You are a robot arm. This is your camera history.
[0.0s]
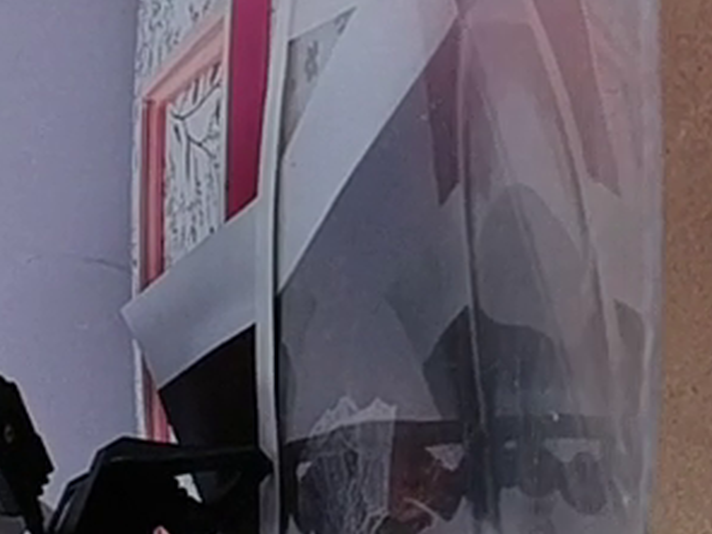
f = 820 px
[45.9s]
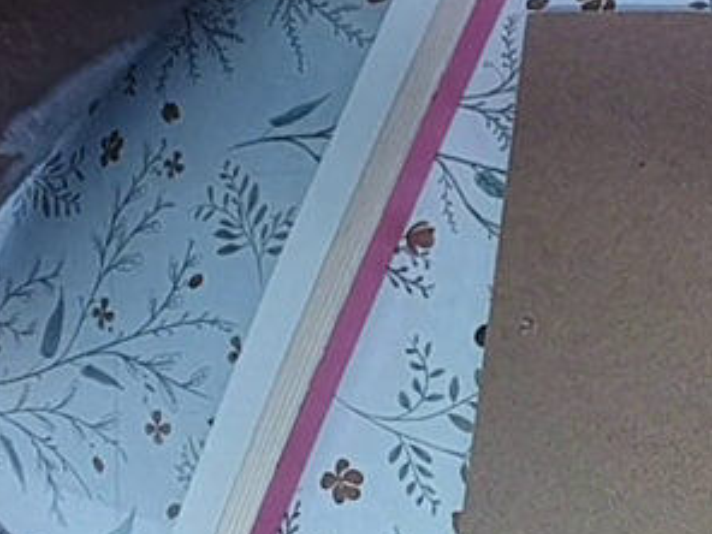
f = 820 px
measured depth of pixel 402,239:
29.8 centimeters
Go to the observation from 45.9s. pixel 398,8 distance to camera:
31.4 centimeters
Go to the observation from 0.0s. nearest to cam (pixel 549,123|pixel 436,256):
pixel 549,123
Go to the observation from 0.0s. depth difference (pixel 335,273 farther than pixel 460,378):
8.1 centimeters
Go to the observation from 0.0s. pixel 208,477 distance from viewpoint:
38.2 centimeters
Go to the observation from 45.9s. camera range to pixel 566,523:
25.0 centimeters
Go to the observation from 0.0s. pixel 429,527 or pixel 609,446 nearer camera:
pixel 609,446
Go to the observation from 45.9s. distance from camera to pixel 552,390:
25.9 centimeters
